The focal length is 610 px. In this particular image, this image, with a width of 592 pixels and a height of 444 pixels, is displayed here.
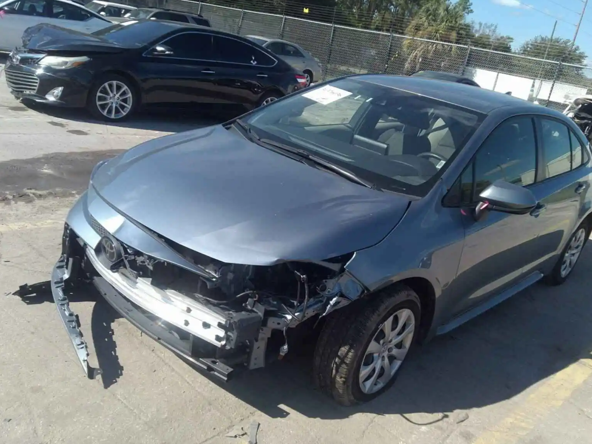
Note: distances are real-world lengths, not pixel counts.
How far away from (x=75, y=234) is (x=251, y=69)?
7.43m

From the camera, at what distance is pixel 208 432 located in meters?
2.97

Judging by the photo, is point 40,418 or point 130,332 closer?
point 40,418

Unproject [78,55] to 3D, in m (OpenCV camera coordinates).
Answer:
(-3.01, -2.31, 8.58)

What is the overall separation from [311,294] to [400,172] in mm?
1154

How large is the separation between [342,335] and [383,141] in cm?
154

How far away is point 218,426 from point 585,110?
9.23 metres

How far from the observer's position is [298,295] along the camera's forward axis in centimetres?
289

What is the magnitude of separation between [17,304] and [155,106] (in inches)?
245

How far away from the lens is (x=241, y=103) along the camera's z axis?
34.3 ft

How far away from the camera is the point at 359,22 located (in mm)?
34822

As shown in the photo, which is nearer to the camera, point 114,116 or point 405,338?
point 405,338

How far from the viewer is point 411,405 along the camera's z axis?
3.47 metres

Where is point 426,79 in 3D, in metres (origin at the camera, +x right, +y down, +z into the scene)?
(1.08, -1.18, 4.97)

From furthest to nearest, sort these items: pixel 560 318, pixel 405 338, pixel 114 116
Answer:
pixel 114 116
pixel 560 318
pixel 405 338

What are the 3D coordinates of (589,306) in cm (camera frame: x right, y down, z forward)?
(267, 77, 540)

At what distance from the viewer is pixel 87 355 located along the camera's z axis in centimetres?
315

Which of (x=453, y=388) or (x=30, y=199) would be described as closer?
(x=453, y=388)

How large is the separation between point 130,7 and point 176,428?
21590 millimetres

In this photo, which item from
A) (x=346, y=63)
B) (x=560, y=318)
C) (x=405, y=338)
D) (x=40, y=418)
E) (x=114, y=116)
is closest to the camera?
(x=40, y=418)

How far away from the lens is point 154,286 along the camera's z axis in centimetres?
304

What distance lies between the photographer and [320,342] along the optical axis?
3136mm

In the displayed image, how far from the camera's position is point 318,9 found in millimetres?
40343
